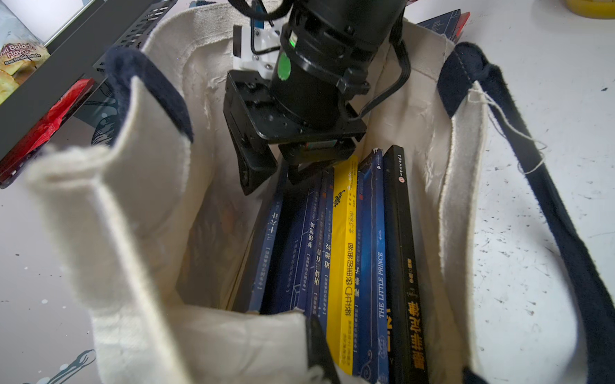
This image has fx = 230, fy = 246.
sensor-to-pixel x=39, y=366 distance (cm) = 47
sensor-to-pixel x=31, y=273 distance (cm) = 45
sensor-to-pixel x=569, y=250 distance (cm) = 18
